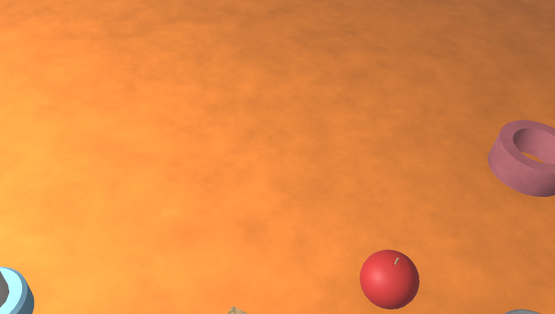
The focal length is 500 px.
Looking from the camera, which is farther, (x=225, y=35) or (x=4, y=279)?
(x=225, y=35)

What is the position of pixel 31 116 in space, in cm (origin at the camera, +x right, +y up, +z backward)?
(-37.4, 6.2, -75.5)

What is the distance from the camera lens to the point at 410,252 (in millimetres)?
621

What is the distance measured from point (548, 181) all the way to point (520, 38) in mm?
468

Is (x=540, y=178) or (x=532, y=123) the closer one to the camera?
(x=540, y=178)

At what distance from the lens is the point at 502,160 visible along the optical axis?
71.2 cm

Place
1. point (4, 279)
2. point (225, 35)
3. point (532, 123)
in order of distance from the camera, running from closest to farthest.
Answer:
point (4, 279) < point (532, 123) < point (225, 35)

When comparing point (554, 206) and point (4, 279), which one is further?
point (554, 206)

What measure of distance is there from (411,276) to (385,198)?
0.554 ft

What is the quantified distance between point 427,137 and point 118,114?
48.7 centimetres

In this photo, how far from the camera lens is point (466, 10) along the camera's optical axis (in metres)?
1.113

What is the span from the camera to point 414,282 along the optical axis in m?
0.532

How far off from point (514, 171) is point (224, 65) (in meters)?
0.504

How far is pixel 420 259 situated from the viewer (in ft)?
2.019

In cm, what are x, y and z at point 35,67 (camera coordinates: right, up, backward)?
(-41.2, 15.2, -84.4)

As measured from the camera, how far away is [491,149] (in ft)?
2.455

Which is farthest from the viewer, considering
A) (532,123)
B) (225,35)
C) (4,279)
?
(225,35)

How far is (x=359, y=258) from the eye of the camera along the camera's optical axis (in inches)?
24.01

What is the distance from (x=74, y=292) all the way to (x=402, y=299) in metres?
0.359

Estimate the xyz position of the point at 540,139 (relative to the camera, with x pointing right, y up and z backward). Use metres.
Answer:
(0.399, 0.026, -0.750)

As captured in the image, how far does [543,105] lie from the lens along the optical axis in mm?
870

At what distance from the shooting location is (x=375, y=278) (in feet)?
1.745

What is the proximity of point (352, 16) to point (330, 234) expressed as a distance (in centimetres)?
58.6
